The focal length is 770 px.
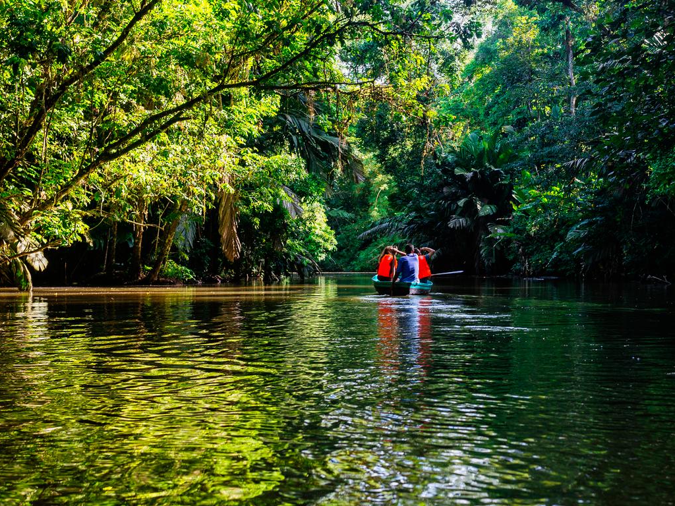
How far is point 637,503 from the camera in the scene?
2.87 metres

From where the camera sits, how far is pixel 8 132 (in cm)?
1391

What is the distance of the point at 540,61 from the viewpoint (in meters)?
41.0

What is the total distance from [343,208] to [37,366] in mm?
63937

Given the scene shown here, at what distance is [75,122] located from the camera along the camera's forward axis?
1478cm

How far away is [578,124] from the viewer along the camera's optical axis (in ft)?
96.3

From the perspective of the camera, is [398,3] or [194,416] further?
[398,3]

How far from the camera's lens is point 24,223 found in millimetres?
13158

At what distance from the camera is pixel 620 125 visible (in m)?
11.5

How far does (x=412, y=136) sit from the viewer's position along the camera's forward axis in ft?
71.4

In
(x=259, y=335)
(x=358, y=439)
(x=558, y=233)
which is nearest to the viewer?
(x=358, y=439)

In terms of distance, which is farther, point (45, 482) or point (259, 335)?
point (259, 335)

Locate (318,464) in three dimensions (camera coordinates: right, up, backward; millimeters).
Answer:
(-83, -927, -3371)

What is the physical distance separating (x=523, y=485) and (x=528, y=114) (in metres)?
40.4

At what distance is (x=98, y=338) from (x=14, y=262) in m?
10.4

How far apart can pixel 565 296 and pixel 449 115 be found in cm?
726

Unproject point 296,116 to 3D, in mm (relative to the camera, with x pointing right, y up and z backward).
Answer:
(-1482, 4886, -27618)

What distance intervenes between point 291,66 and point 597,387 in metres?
8.17

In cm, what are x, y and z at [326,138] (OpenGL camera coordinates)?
(-42, 432, -2910)

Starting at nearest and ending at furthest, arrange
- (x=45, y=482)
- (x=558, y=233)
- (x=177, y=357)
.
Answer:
(x=45, y=482) < (x=177, y=357) < (x=558, y=233)

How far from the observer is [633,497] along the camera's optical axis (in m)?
2.95

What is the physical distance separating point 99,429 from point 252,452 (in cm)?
94

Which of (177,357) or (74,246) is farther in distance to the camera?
(74,246)
